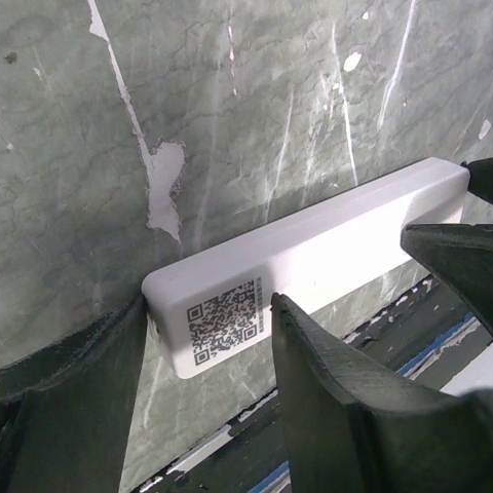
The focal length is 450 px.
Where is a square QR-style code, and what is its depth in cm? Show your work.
Pixel: (225, 320)
Opposite edges: (191, 337), (259, 306)
Size in pixels = sqrt((259 - 191)^2 + (337 - 306)^2) = 75 px
Physical size: about 2.6 cm
Depth = focal length * physical size / size in pixels = 450 * 2.6 / 75 = 15.6 cm
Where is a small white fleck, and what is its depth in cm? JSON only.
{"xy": [352, 61], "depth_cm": 15.9}
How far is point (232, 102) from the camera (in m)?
0.140
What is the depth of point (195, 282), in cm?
13.9
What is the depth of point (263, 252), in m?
0.151
